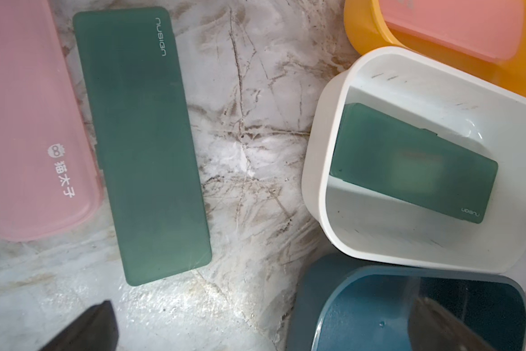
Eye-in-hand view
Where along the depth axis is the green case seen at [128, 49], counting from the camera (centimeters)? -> Roughly 22.5 centimeters from the viewpoint.
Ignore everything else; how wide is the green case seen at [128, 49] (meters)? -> My estimate is 0.069 meters.
